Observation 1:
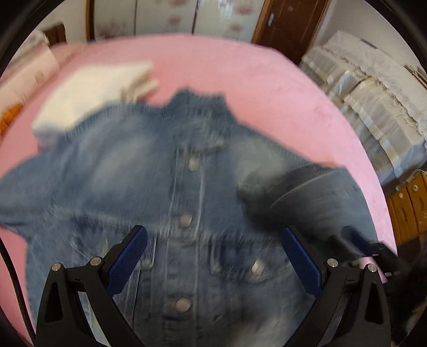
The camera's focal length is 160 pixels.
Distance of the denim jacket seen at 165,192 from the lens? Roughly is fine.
9 inches
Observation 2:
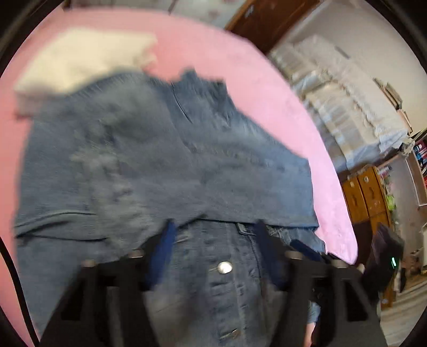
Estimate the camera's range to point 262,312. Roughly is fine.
7 inches
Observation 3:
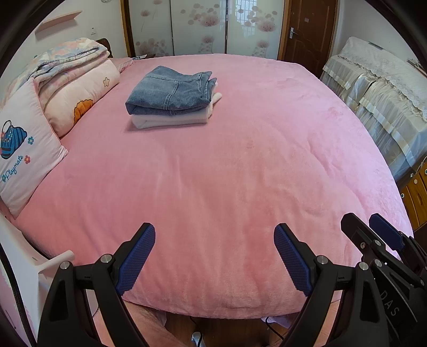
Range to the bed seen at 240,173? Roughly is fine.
12 inches
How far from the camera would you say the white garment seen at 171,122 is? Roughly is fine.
16 inches
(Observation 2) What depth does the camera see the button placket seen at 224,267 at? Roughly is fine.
7 inches
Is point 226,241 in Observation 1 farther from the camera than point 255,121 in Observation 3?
no
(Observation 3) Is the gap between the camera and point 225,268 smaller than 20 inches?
yes
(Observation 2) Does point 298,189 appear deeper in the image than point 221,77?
no
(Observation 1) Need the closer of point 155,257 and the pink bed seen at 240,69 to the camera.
point 155,257
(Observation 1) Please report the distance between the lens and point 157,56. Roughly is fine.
20 inches
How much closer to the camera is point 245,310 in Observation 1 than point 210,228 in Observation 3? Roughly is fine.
4 inches
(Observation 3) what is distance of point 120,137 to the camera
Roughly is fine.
16 inches
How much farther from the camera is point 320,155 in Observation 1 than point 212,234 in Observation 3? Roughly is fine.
3 inches
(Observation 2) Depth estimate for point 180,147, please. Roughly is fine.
9 inches
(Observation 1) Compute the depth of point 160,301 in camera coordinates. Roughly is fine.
6 inches
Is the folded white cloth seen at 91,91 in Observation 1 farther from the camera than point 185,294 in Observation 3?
yes
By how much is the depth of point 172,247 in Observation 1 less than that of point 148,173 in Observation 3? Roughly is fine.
5 inches
